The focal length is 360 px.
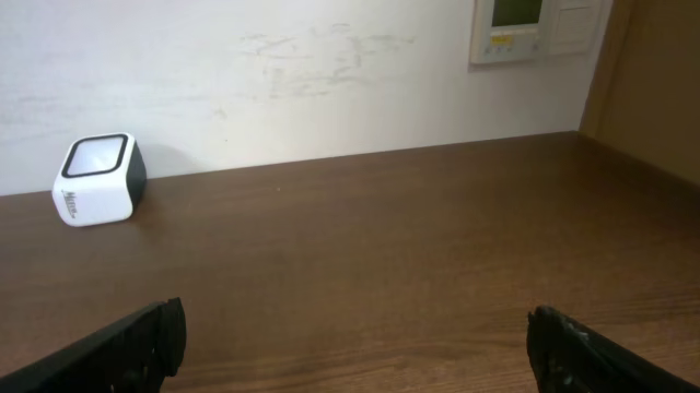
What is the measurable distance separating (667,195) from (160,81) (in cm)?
73.1

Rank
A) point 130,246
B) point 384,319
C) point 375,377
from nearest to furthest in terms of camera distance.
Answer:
point 375,377 → point 384,319 → point 130,246

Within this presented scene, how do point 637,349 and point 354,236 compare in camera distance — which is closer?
point 637,349

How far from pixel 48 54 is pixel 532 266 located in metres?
0.68

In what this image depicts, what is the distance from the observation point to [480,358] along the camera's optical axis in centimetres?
27.2

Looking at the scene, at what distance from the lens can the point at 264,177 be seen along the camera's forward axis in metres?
0.58

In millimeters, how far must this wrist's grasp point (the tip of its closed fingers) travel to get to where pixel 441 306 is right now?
250

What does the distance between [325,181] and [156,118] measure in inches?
11.20

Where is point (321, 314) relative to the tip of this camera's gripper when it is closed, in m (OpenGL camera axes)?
(-0.023, -0.073, -0.224)

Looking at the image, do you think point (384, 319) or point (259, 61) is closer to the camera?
point (384, 319)

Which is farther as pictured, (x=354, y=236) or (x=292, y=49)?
(x=292, y=49)

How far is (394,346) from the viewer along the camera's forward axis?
28.6cm

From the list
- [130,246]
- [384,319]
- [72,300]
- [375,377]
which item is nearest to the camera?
[375,377]

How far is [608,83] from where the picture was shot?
2.057 ft

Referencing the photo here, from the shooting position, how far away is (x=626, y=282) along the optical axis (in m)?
0.34

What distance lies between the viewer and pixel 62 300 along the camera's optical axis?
0.35 meters

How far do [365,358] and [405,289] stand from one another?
84mm

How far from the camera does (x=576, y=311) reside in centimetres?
30.8

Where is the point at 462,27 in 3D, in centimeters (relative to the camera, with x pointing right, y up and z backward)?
(18.4, 26.7, -56.2)

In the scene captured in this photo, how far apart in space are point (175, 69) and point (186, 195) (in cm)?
19.0

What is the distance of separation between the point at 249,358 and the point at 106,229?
0.31 meters

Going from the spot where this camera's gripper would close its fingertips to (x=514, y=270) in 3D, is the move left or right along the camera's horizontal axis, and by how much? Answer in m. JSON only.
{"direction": "right", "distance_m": 0.170}

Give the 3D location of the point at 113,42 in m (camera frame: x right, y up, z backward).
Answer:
(-0.331, 0.217, -0.497)

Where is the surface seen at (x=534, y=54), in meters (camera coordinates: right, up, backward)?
(0.320, 0.241, -0.600)

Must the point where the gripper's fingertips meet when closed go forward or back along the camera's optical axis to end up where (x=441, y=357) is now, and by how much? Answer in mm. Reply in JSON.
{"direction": "forward", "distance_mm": 180}

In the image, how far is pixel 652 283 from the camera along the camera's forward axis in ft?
1.09

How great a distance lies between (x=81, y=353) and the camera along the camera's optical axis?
2.52 inches
